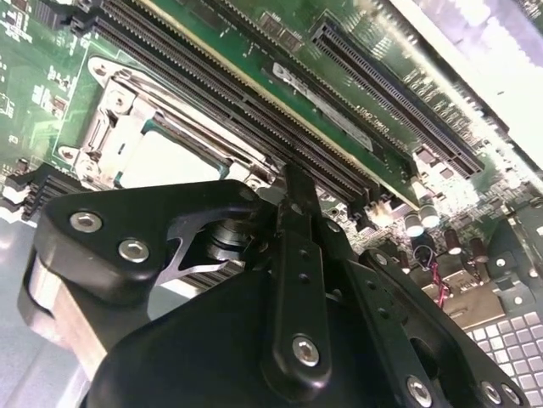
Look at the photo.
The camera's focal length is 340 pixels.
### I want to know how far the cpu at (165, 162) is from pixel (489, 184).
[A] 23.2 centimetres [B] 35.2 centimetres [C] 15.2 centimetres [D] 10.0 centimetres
C

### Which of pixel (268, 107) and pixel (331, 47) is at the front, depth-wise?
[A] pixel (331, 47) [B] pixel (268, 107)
A

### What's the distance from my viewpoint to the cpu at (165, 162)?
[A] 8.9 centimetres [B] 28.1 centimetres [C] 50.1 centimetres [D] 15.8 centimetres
D

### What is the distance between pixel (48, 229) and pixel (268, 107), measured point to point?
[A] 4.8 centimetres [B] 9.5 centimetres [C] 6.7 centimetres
B

